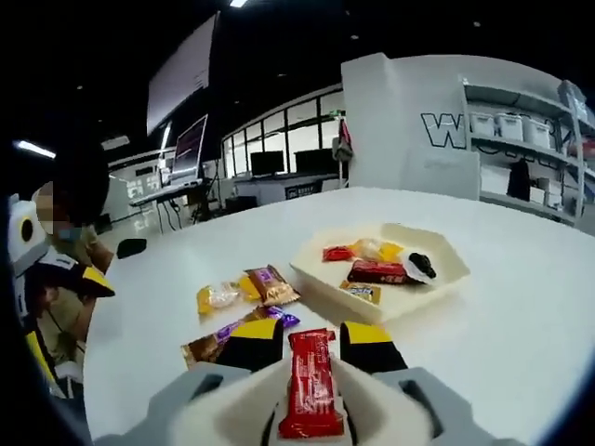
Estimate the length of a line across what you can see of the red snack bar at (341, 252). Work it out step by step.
Real size: about 4.0 cm
Endpoints: (322, 254), (352, 252)
Size in pixels = sqrt((352 - 322)^2 + (254 - 252)^2) = 30 px
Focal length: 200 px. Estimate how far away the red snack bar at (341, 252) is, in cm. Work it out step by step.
Depth = focal length * real size / size in pixels = 200 * 4.0 / 30 = 26.7 cm
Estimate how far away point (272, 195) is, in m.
2.246
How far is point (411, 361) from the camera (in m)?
0.108
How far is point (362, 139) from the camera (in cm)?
230.7
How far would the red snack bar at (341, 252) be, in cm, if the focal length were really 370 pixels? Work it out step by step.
Depth = focal length * real size / size in pixels = 370 * 4.0 / 30 = 49.3 cm
